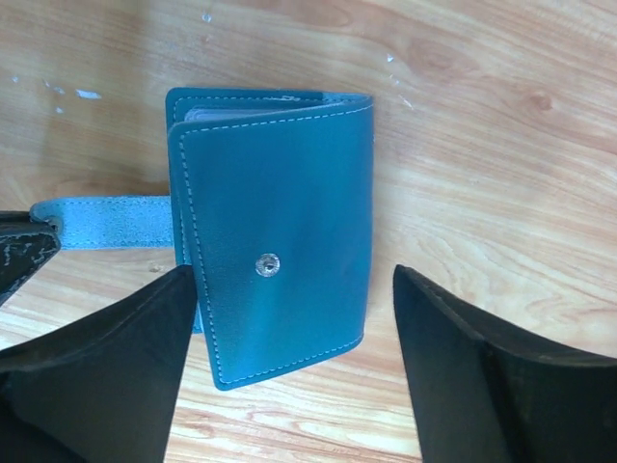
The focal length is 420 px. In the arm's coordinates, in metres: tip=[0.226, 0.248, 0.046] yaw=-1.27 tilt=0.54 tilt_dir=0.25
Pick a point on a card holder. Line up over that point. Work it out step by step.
Card holder: at (263, 219)
Going straight down, the gripper lands at: (278, 279)
Error right in the picture ≈ -0.004 m
Error up in the picture ≈ 0.024 m
Picture right, in the arm's axes = (cos(yaw), sin(yaw)) = (cos(-1.27), sin(-1.27)) = (0.296, -0.955)
Picture up, in the arm's axes = (-sin(yaw), cos(yaw)) = (0.955, 0.296)
Move = error right × picture right + error up × picture up = -0.004 × (0.296, -0.955) + 0.024 × (0.955, 0.296) = (0.022, 0.011) m
Target = tip + move = (0.226, 0.248) + (0.022, 0.011) = (0.248, 0.259) m
Length of the move = √(0.022² + 0.011²) = 0.025 m
Lined up before the move (within 0.02 m)? 0.025 ≥ 0.02, so no
